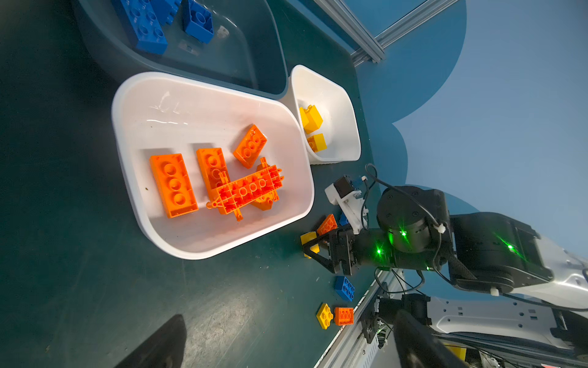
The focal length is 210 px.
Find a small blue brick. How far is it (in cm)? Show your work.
Pixel: (344, 288)
Opposite edges: (336, 279), (353, 297)
Apparent span = sqrt((353 - 336)**2 + (297 - 279)**2) = 25 px
Real span ~ 5.5 cm
Depth = focal length * real span / apparent span = 210 * 5.5 / 25 = 46.2 cm
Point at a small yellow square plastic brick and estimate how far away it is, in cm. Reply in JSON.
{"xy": [323, 316], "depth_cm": 39.8}
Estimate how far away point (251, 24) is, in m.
0.32
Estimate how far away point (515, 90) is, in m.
0.56
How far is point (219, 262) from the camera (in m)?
0.27
